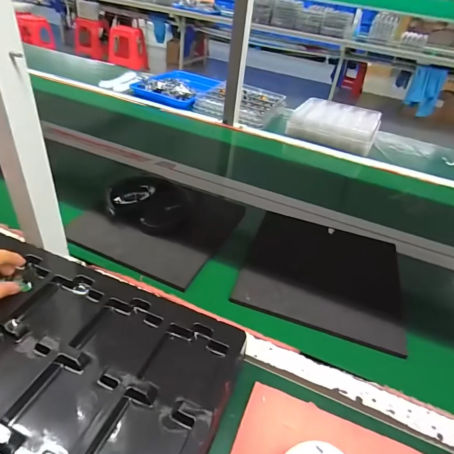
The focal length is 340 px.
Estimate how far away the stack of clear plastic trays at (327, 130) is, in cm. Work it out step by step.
Edge pixels: (290, 115), (375, 137)
Real size ≈ 29.2 cm
Size in the image = √((375 - 290)² + (137 - 115)²) = 88 px
Distance from the camera = focal length × real size / size in the image = 340 × 29.2 / 88 = 112.8 cm
